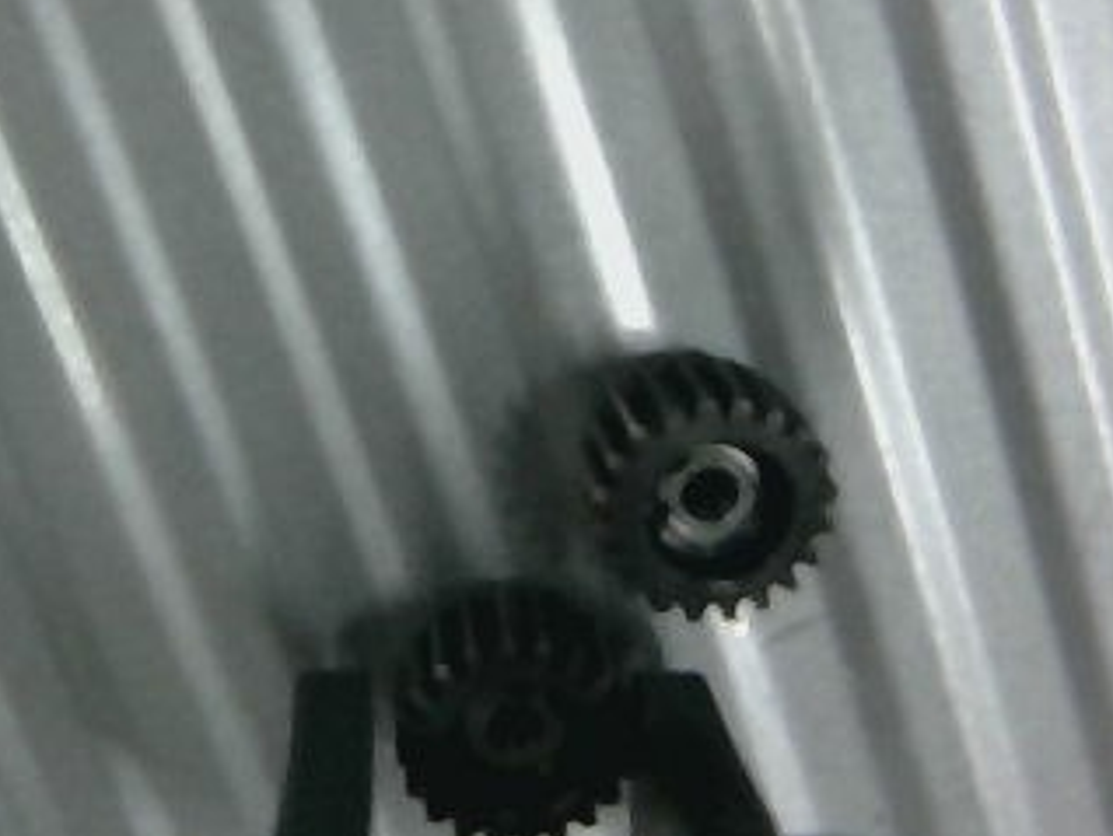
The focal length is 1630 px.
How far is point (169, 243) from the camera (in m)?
0.146
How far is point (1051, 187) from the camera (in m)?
0.145
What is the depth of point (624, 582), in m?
0.142
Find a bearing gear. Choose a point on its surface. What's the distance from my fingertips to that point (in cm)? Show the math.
Where the fingertips would meet: pixel (497, 774), depth ≈ 16.0 cm
Bearing gear: pixel (708, 470), depth ≈ 14.3 cm
Ahead = object depth - fingertip depth = 14.3 - 16.0 = -1.7 cm
Right of the fingertips ≈ 1.7 cm
Down from the fingertips ≈ -3.3 cm
Straight-line distance = √(ahead² + right² + down²) = √((-1.7)² + 1.7² + (-3.3)²) = 4.1 cm
